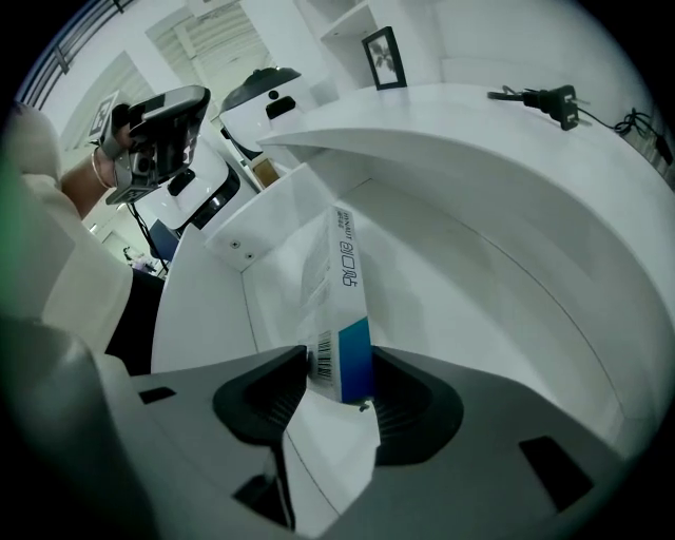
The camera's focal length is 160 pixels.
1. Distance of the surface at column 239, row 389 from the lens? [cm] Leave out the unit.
4.2
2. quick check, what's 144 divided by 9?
16
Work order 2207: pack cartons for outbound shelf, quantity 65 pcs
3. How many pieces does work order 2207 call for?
65 pcs
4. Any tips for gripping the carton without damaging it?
Use a light, even squeeze on its sides so the thin cardboard doesn't get crushed.
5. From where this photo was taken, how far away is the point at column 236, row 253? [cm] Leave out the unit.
22.6
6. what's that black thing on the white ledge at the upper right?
It's a black electrical plug with a cable.
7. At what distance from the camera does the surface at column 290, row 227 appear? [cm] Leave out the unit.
24.4
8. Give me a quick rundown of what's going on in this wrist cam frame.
A two-jaw gripper is holding a slim white and blue carton over a curved white furniture compartment. A person on the left is holding a dark handheld device, and white machines with dark tops stand behind. A small framed picture and a black plug with a cable sit on the white surfaces further back.
